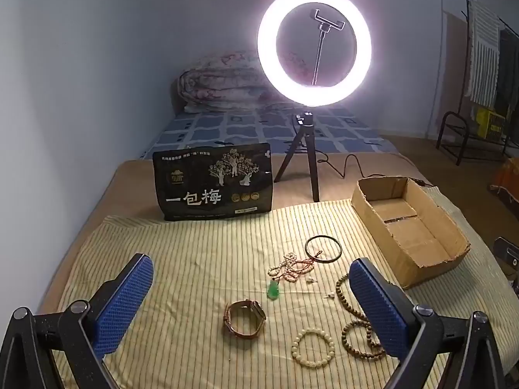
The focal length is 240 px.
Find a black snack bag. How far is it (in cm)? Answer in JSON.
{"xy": [203, 182], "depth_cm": 46.2}
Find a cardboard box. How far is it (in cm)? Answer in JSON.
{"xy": [418, 239], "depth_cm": 39.4}
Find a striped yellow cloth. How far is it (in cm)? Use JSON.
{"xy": [177, 362], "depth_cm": 24.5}
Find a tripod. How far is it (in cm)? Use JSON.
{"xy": [306, 122], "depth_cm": 49.5}
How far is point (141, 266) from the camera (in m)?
0.096
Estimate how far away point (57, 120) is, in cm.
36.6
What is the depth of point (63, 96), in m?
0.372
